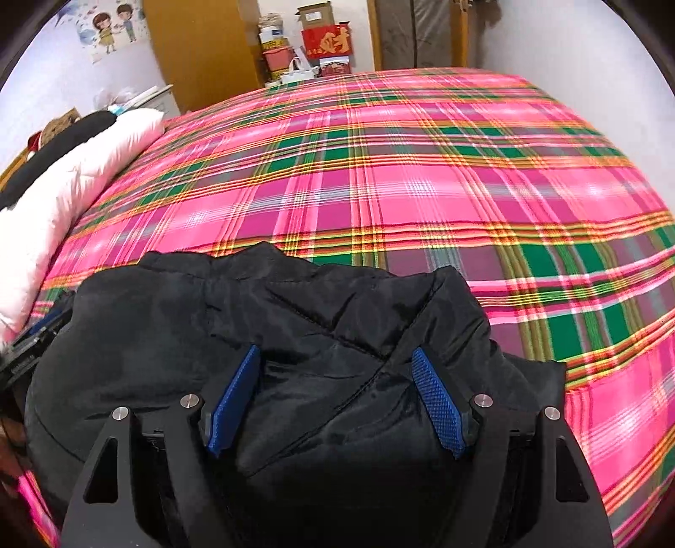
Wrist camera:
Input: Please compare the spot at pixel (534, 342) and the spot at pixel (239, 198) and say which is nearer to the camera.
Output: The spot at pixel (534, 342)
Input: Distance of the spot at pixel (228, 97) from the lens? Roughly is fine.
Output: 160 cm
Input: camera to the spot at pixel (202, 202) distance pls
Roughly is fine.
Output: 32 cm
Input: Next: the spot at pixel (199, 232) or the spot at pixel (333, 157), which is closer to the camera?
Output: The spot at pixel (199, 232)
Input: What is the Euclidean distance between the spot at pixel (333, 157) and the spot at pixel (228, 97)? Roughly is fine.
Output: 207 cm
